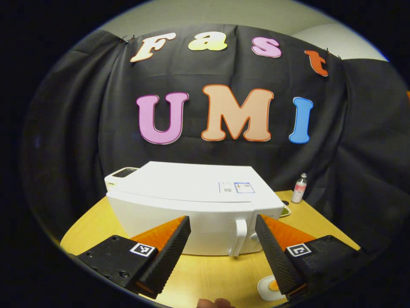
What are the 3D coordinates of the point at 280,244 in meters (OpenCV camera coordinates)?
(0.055, 0.079, 0.071)

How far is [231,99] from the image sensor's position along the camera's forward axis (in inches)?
23.11

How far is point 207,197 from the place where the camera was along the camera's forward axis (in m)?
0.273

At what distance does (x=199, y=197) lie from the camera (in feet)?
0.896

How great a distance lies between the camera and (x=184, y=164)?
0.487 metres

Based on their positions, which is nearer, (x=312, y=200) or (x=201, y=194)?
(x=201, y=194)

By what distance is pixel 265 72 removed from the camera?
536 mm

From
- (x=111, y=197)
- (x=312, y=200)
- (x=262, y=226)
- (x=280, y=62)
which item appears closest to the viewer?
(x=262, y=226)

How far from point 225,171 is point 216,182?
0.088 meters

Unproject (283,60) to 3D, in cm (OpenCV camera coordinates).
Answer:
(41.0, -60.8, 49.7)

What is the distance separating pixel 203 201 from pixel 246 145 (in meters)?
0.452

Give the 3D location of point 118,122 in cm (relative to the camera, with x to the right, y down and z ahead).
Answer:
(-52.1, -21.4, 67.7)

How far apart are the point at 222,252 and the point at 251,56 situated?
954 mm

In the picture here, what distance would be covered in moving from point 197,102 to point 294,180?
0.721 m

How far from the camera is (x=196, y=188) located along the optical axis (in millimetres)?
314

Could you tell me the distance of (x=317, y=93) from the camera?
1.726 ft

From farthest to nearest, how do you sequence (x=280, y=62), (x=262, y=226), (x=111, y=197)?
(x=280, y=62), (x=111, y=197), (x=262, y=226)

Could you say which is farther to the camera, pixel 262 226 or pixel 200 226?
pixel 200 226

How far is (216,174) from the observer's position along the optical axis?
15.68 inches

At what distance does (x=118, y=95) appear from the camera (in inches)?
25.35

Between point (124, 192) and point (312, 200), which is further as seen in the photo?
point (312, 200)

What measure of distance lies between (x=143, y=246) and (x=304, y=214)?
2.223ft

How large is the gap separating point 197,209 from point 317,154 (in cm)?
77.9
